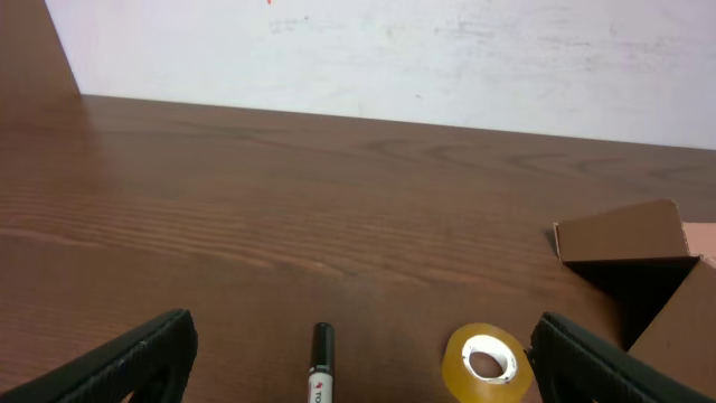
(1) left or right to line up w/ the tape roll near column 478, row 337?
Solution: right
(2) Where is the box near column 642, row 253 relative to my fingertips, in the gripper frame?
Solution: 195 mm to the right / 68 mm down / 137 mm forward
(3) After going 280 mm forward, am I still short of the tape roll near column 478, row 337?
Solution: no
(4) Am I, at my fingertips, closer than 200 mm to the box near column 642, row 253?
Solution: no
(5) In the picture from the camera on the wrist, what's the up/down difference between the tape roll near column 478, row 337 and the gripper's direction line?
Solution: 123 mm down
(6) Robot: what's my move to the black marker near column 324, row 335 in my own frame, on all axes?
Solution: 25 mm to the left / 124 mm down / 117 mm forward
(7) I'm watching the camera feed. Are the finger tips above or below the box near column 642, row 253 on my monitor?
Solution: below
